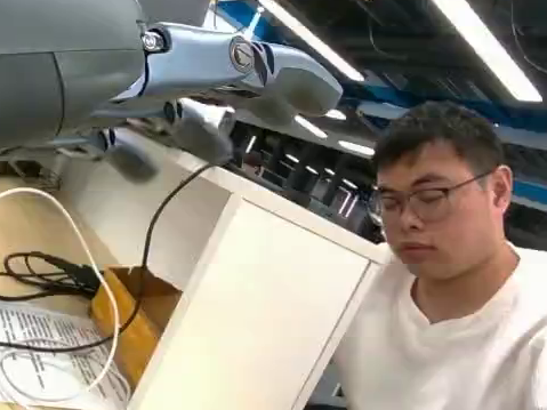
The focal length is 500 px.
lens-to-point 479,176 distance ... 21.9in
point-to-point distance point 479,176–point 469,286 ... 5.5in
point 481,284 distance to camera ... 24.2in
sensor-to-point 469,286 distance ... 24.3in
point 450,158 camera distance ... 21.6in
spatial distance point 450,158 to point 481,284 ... 6.7in
